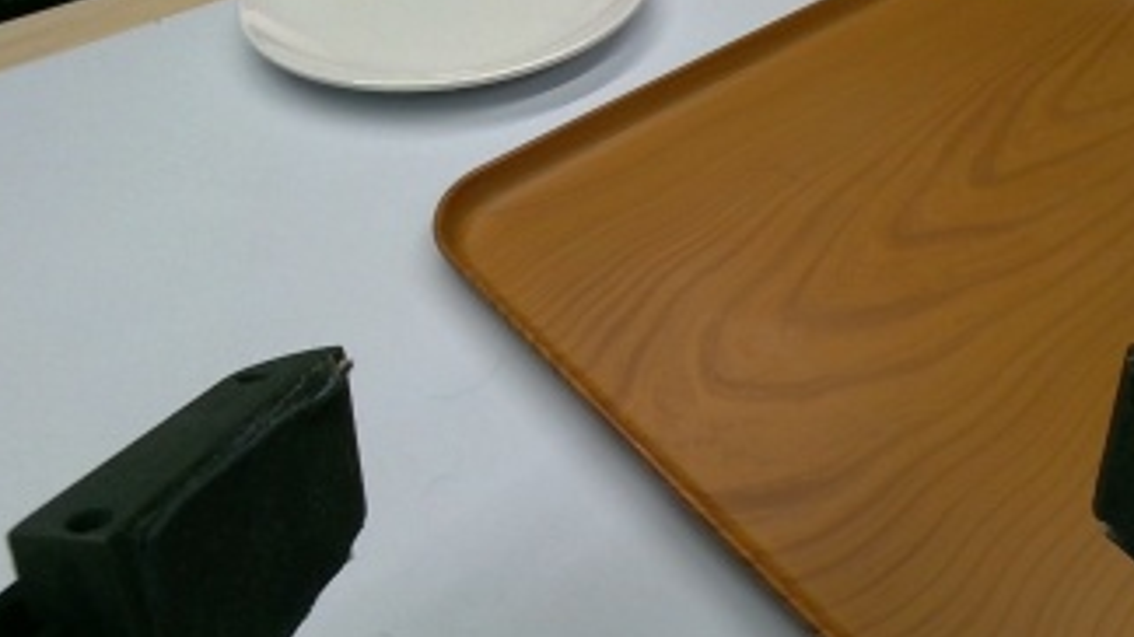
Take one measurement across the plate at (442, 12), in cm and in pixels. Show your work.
Real size ≈ 18.0 cm
Edge pixels: (239, 21), (624, 21)
Size in pixels = 624 - 239 = 385 px
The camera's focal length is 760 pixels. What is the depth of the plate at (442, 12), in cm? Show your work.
Distance = focal length * real size / size in pixels = 760 * 18.0 / 385 = 35.5 cm
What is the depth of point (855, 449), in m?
0.223
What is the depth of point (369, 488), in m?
0.219
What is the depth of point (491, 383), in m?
0.241
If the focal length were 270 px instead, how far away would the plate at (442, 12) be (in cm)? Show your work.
Distance = focal length * real size / size in pixels = 270 * 18.0 / 385 = 12.6 cm
